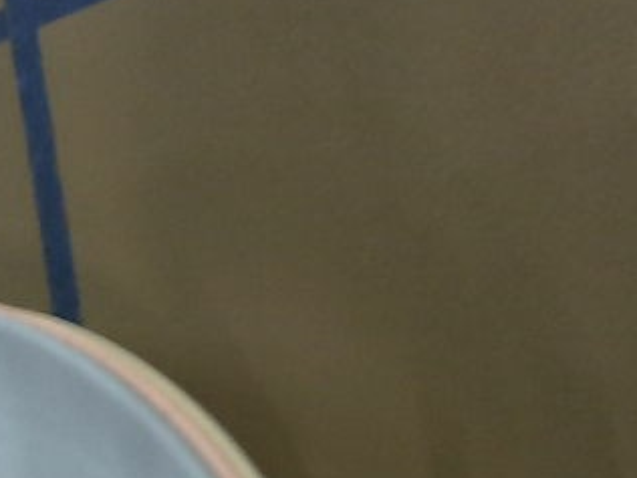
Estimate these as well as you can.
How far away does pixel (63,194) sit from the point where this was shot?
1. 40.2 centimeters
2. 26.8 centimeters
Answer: 2. 26.8 centimeters
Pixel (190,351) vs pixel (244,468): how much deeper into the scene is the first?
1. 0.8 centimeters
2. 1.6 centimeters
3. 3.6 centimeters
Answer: 3. 3.6 centimeters
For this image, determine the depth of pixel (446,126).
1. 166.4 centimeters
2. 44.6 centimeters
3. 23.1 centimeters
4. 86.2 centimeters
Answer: 3. 23.1 centimeters
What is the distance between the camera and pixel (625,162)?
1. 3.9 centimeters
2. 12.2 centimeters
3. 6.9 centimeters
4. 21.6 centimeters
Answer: 4. 21.6 centimeters
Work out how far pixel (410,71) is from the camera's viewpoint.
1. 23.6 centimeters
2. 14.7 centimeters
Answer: 1. 23.6 centimeters
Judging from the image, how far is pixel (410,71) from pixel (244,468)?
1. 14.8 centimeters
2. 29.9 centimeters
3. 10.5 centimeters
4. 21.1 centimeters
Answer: 3. 10.5 centimeters
